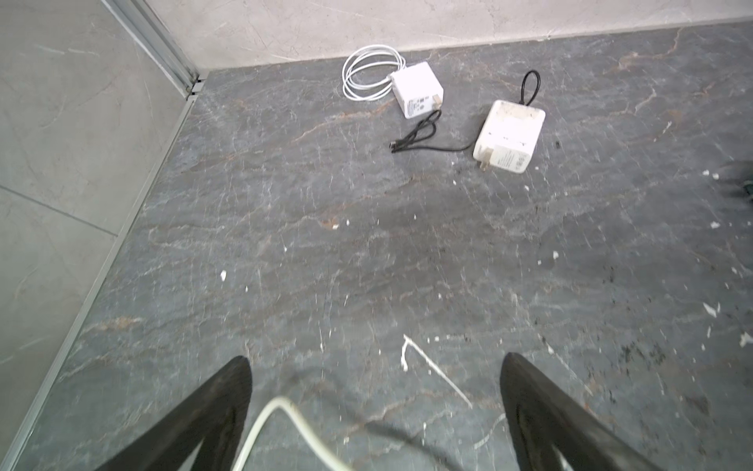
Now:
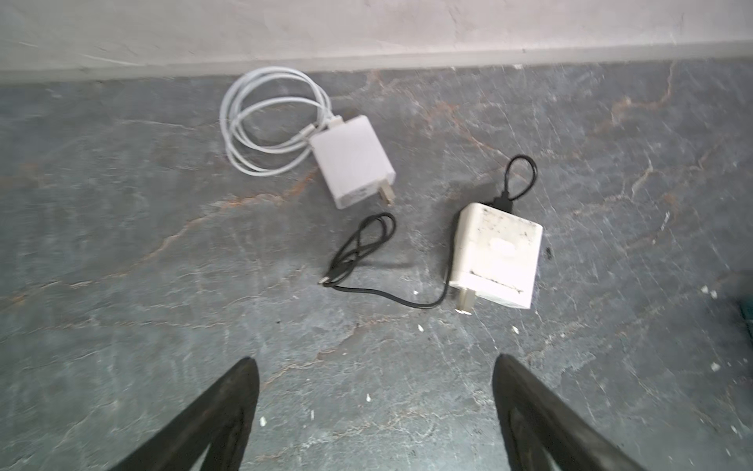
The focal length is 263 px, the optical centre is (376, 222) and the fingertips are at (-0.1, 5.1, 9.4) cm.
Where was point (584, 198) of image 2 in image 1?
[590, 112]
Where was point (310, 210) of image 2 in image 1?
[387, 120]
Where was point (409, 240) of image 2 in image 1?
[450, 135]
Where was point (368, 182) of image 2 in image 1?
[425, 95]
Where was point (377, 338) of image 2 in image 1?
[424, 186]
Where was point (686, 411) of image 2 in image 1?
[681, 251]
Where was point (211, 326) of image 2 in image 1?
[323, 174]
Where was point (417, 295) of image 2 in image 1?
[453, 164]
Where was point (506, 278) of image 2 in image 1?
[514, 137]
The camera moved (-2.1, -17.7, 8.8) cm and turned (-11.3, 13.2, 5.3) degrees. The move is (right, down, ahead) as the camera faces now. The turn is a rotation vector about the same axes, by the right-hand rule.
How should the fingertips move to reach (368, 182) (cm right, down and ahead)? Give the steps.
Match in image 1: (425, 95)
Lens distortion: small, but non-square pixels can throw off triangulation
Depth by eye ≈ 19.6 cm
Right of the camera ≈ -0.6 cm
Down from the camera ≈ -2.8 cm
Offset = (right, down, depth) - fingertips = (-0.6, -2.8, 19.6) - (-0.1, 5.1, 9.4) = (-0.5, -7.9, 10.2) cm
Between the fingers? no
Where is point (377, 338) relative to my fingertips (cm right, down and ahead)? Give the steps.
Match in image 1: (424, 186)
Lens distortion: small
With the camera's turn undone = (424, 186) rotated by (11.3, -13.2, -5.3) degrees = (357, 130)
Shift in y = 130 - 338 = -208 px
Pixels from centre = 130 - 222 = -92 px
Depth = (focal length × move down - pixels from centre × move ahead) / shift = (263 × (-17.7) - (-92) × 8.8) / (-208) = (-4655.1 - (-809.6)) / (-208) = -3845.5 / (-208) = 18.5 cm
Right of the camera ≈ 0.1 cm
Down from the camera ≈ 7.6 cm
Offset = (right, down, depth) - fingertips = (0.1, 7.6, 18.5) - (-0.1, 5.1, 9.4) = (0.2, 2.5, 9.1) cm
Between the fingers? no
